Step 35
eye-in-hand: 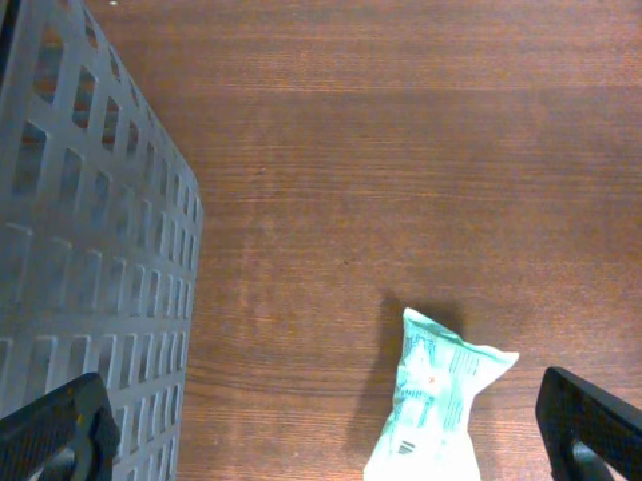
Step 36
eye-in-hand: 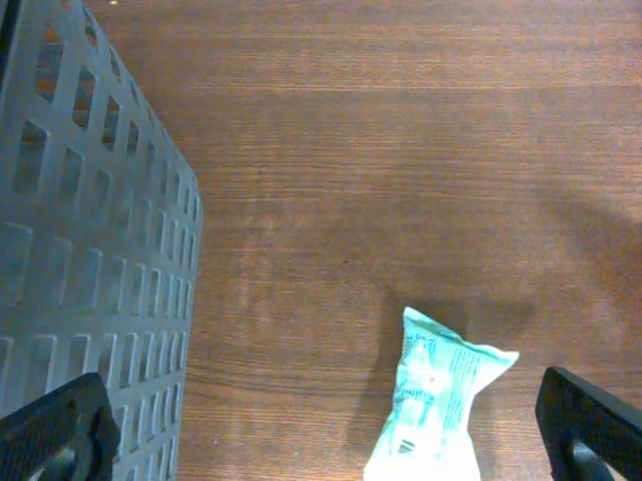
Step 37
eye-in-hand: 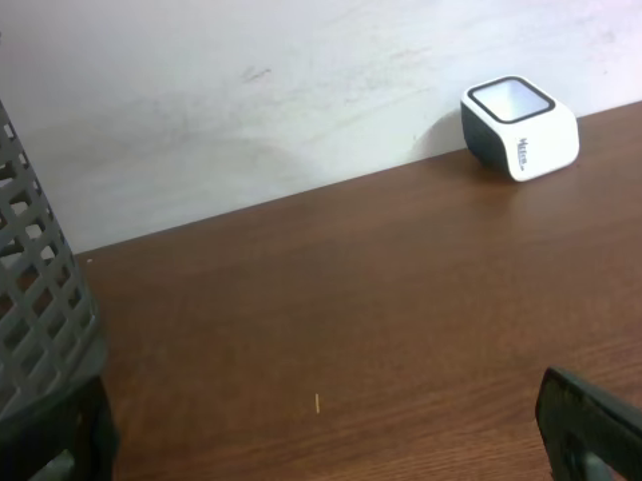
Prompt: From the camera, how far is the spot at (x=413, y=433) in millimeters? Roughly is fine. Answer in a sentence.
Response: Seen from the camera, the spot at (x=413, y=433) lies at a depth of 264 mm.

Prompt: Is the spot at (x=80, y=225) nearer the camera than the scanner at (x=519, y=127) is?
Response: No

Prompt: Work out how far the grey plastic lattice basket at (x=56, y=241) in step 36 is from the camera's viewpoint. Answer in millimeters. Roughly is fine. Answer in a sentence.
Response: The z-distance from the camera to the grey plastic lattice basket at (x=56, y=241) in step 36 is 162 mm.

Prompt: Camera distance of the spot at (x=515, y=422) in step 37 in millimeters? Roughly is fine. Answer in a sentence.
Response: Relative to the camera, the spot at (x=515, y=422) in step 37 sits at a depth of 253 mm.

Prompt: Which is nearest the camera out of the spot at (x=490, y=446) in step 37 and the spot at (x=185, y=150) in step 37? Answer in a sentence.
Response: Of the two, the spot at (x=490, y=446) in step 37 and the spot at (x=185, y=150) in step 37, the one nearest the camera is the spot at (x=490, y=446) in step 37.

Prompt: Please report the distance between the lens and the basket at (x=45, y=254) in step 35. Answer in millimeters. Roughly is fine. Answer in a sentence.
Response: Along the camera's viewing axis, the basket at (x=45, y=254) in step 35 is 156 mm out.

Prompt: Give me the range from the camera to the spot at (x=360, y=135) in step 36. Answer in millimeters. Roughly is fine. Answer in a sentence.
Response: Along the camera's viewing axis, the spot at (x=360, y=135) in step 36 is 390 mm out.

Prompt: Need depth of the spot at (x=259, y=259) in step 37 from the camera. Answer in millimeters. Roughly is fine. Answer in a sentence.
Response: The camera's distance to the spot at (x=259, y=259) in step 37 comes out to 496 mm.

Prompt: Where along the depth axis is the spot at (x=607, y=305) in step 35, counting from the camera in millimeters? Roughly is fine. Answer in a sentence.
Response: Seen from the camera, the spot at (x=607, y=305) in step 35 lies at a depth of 340 mm.

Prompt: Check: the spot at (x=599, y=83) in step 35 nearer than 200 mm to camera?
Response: No

